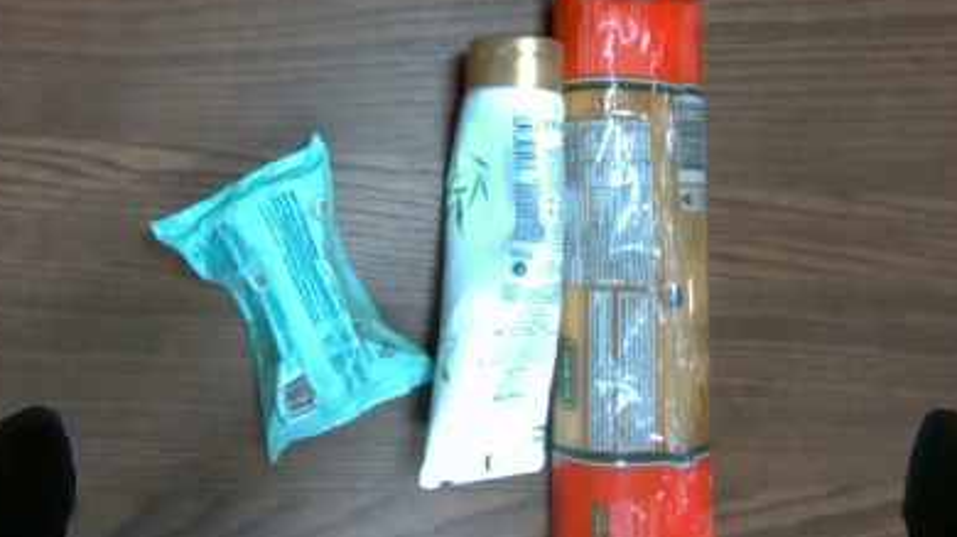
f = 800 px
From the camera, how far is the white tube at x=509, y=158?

0.372 meters

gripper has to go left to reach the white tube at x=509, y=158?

no

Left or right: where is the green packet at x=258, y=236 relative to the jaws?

left

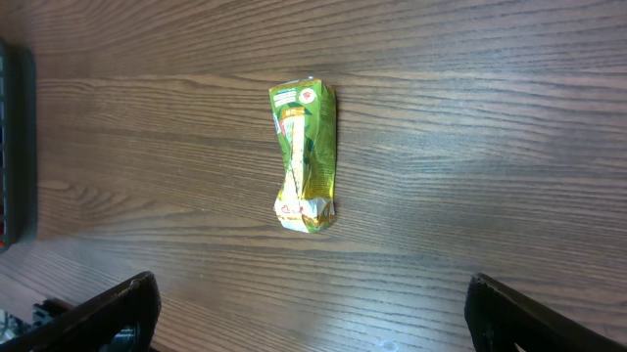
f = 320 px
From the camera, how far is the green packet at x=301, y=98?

0.280 meters

